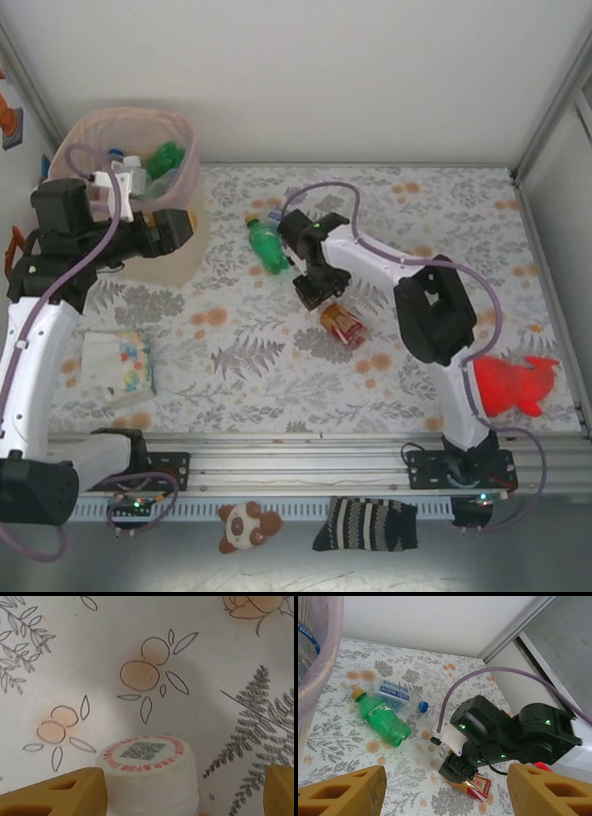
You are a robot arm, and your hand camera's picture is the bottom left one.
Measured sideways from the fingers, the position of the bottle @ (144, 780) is 1.1 cm to the left.
